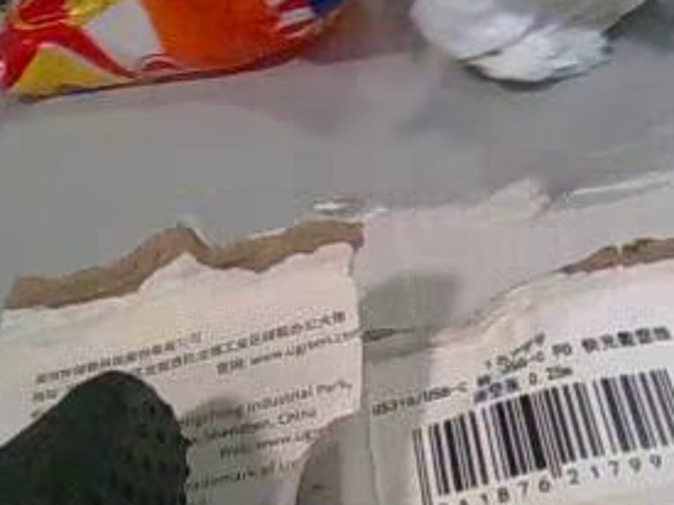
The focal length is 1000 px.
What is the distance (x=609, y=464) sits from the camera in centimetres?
11.1

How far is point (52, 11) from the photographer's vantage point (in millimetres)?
245

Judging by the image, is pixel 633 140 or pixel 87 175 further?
pixel 87 175

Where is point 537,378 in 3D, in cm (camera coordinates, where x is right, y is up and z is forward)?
(2.5, -1.6, 12.2)

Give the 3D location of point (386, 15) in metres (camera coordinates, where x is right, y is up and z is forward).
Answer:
(0.010, 0.046, 0.198)

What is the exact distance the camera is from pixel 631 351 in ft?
0.397

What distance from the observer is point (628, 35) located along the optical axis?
17.3 centimetres

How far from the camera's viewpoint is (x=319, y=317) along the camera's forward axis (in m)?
0.143

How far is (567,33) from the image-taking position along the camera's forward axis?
16.8 centimetres

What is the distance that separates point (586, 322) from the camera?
0.417 feet

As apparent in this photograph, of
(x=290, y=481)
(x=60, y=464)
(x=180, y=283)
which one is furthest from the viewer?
(x=180, y=283)

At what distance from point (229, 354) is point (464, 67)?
0.250ft

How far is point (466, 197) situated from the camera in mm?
159

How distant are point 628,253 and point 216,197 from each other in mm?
83

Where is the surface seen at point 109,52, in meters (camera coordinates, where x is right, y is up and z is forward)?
(-0.051, 0.044, 0.231)

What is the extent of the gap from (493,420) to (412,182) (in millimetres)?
59

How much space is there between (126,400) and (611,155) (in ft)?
0.298

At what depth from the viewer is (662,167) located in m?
0.146

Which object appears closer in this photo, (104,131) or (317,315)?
(317,315)

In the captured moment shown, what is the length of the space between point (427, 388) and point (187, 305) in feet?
0.144

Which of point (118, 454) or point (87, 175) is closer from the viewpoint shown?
point (118, 454)

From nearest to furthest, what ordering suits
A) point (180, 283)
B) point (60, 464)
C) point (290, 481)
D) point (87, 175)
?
point (60, 464), point (290, 481), point (180, 283), point (87, 175)

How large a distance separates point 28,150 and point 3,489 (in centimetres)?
16.9
